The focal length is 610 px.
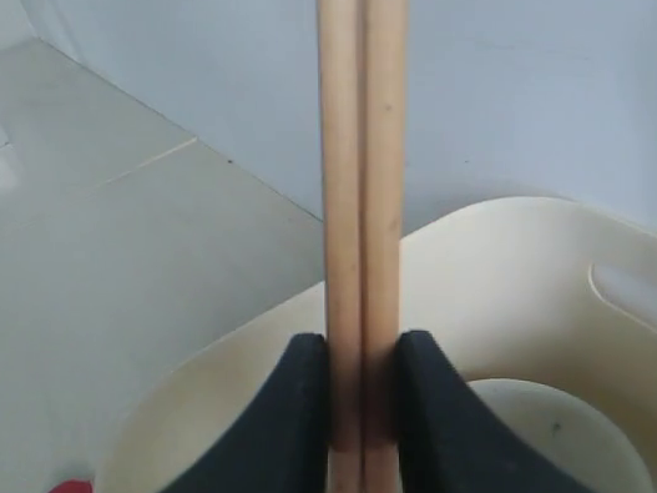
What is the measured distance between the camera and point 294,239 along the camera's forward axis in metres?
0.636

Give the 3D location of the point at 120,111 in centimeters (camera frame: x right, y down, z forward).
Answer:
(-35.8, -23.3, 106.7)

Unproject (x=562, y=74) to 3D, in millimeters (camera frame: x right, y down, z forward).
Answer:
(110, -81, 281)

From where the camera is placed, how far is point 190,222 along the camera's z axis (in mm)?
710

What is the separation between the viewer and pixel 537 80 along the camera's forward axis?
29.7cm

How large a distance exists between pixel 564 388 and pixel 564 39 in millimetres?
202

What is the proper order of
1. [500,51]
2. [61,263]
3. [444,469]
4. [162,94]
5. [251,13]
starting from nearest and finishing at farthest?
[444,469] < [500,51] < [251,13] < [61,263] < [162,94]

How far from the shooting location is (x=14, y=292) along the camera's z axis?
0.678 m

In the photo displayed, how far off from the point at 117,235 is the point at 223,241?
0.476 feet

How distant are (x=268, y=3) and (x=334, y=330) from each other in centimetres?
44.4

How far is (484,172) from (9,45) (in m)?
1.724

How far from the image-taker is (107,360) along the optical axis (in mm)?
552

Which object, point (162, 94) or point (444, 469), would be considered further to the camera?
point (162, 94)

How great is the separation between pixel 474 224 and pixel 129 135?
771mm

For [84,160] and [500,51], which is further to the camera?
[84,160]

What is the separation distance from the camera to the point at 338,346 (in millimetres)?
110

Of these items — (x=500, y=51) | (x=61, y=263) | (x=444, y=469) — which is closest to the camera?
(x=444, y=469)

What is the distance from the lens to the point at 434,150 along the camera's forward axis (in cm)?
40.4

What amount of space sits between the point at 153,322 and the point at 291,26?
11.53 inches

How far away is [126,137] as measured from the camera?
0.966 metres

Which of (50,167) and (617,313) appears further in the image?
(50,167)

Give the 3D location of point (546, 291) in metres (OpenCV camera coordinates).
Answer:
(0.119, 0.024, 0.335)

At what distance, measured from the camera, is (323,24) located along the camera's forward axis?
0.313 feet
